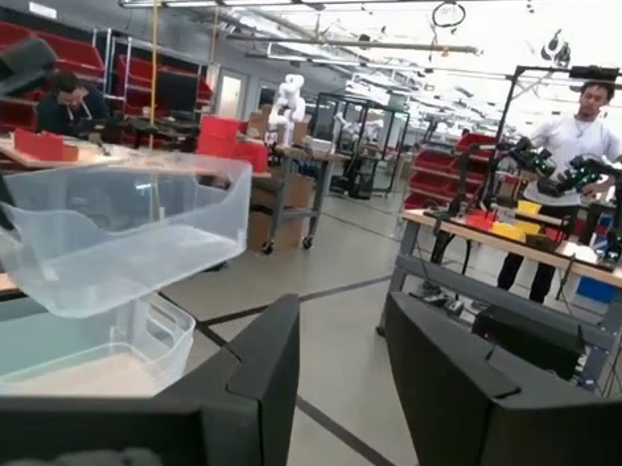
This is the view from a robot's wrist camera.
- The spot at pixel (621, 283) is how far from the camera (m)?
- Roughly 1.94 m
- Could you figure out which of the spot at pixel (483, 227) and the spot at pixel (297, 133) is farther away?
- The spot at pixel (297, 133)
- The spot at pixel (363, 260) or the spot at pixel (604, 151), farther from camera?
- The spot at pixel (363, 260)
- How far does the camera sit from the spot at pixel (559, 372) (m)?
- Roughly 1.93 m
